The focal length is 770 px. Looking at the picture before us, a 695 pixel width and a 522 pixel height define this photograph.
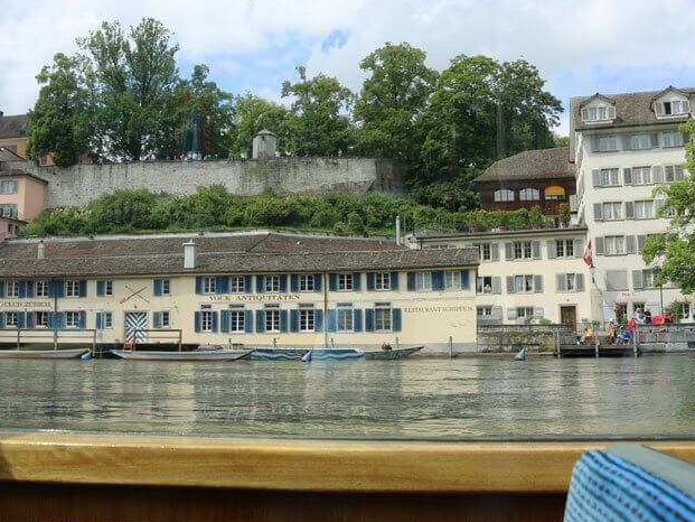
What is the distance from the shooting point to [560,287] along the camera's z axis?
142ft

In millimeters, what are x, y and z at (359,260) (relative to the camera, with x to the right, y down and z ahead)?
(603, -28, 37465)

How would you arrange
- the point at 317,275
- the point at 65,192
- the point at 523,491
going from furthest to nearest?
the point at 65,192 > the point at 317,275 > the point at 523,491

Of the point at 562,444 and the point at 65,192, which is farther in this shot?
the point at 65,192

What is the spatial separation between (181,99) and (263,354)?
35816mm

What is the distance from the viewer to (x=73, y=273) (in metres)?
39.7

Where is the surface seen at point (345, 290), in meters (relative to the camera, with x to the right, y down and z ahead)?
(-0.10, 1.42, 37.04)

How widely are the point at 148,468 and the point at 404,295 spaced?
1363 inches

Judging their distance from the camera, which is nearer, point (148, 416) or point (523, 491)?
point (523, 491)

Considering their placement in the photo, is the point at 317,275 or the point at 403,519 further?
the point at 317,275

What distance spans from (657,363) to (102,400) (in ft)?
69.5

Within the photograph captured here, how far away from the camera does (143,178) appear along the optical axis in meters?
61.4

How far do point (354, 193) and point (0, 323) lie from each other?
26747 mm

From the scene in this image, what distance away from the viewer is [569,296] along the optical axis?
141 ft

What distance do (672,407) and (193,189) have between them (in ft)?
172

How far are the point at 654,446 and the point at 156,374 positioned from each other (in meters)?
21.9

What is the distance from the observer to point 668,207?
34322 millimetres

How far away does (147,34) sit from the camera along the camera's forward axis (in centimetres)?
6451

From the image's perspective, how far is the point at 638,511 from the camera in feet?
2.89

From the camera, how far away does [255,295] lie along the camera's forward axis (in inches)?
1481

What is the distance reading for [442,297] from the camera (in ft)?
118

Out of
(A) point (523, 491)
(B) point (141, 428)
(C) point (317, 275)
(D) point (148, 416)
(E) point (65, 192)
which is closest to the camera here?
(A) point (523, 491)

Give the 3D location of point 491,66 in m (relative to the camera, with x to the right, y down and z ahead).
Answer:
(11.21, -15.07, 59.55)
